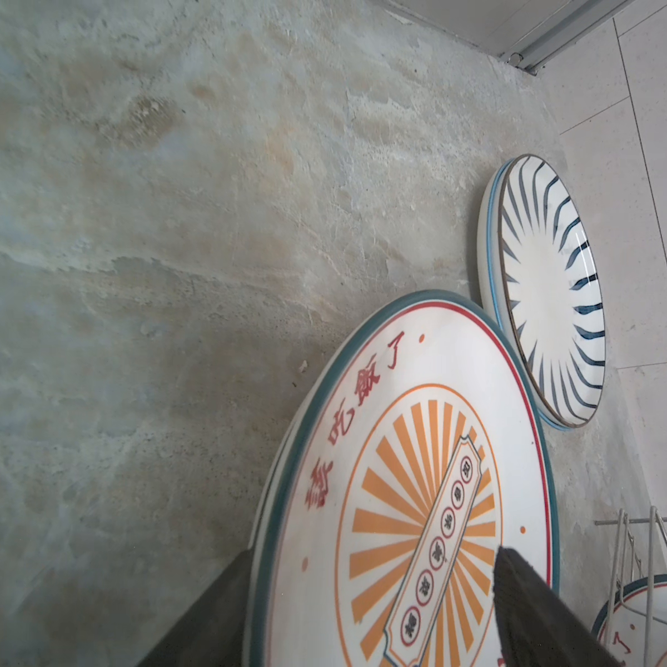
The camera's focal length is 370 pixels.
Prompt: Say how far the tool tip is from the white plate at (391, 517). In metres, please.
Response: 0.057 m.

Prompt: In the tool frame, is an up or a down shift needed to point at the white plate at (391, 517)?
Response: Down.

